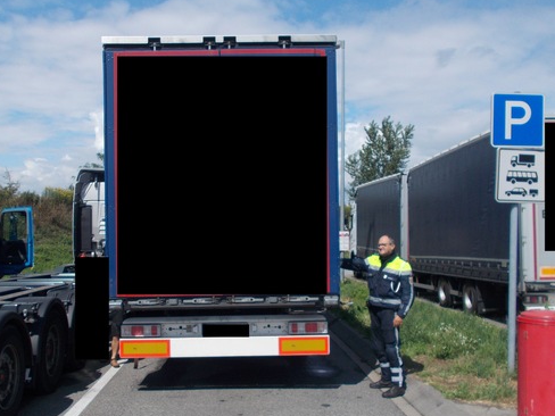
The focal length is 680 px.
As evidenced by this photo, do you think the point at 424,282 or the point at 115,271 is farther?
the point at 424,282

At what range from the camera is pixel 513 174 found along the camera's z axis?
712 cm

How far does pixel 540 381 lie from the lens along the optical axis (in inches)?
221

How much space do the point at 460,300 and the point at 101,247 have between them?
8.42 metres

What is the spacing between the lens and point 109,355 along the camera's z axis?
9.07 m

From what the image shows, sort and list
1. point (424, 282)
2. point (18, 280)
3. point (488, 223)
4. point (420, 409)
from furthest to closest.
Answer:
point (424, 282)
point (488, 223)
point (18, 280)
point (420, 409)

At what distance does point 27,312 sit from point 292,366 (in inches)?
143

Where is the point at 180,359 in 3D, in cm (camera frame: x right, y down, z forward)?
(-140, 219, 972)

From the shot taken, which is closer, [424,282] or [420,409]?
[420,409]

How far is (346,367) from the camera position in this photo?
9.00 metres

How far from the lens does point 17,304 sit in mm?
6888

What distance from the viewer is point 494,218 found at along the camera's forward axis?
12.5m

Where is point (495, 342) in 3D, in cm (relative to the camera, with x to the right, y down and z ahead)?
(279, 173, 872)

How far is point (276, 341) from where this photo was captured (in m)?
7.16

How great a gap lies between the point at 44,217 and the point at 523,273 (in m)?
29.7

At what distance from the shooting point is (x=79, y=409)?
6.79 meters

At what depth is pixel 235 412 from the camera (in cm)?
668

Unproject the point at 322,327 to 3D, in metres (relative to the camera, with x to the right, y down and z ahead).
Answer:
(0.48, 1.28, 7.22)

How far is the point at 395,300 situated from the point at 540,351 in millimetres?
1966

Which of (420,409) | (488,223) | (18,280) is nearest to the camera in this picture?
(420,409)

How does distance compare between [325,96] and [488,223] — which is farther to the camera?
[488,223]

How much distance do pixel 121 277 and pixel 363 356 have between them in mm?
4021

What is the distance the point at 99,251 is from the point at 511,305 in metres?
7.66
